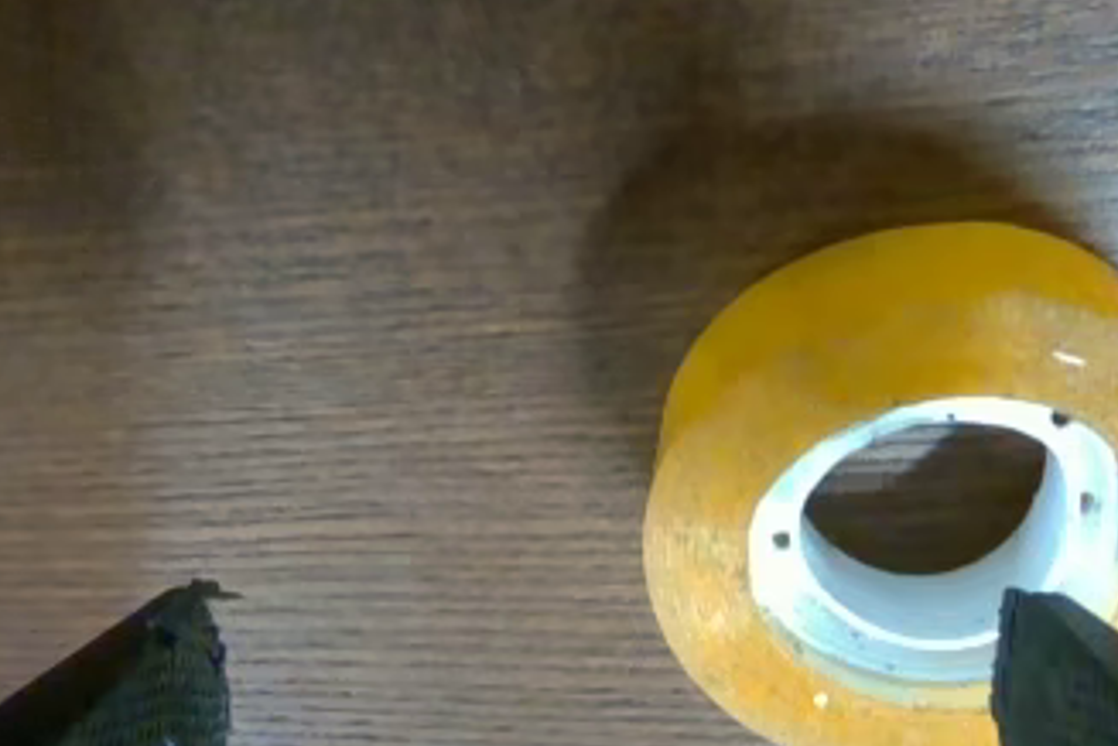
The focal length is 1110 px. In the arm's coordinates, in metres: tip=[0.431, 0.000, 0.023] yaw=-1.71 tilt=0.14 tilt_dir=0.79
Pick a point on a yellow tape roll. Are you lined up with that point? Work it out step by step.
Yellow tape roll: pixel (938, 323)
Going straight down, the gripper lands at: (634, 548)
Error right in the picture: about 0.027 m
Error up in the picture: about 0.026 m
Picture right, in the arm's axes = (cos(yaw), sin(yaw)) = (cos(-1.71), sin(-1.71)) = (-0.139, -0.990)
Picture up, in the arm's axes = (-sin(yaw), cos(yaw)) = (0.990, -0.139)
Move = error right * picture right + error up * picture up = 0.027 * (-0.139, -0.990) + 0.026 * (0.990, -0.139) = (0.022, -0.030) m
Goal = tip + move = (0.431, 0.000) + (0.022, -0.030) = (0.453, -0.030) m
Length of the move = sqrt(0.022^2 + (-0.030)^2) = 0.037 m
Lined up (within 0.02 m)? 0.037 >= 0.02, so no
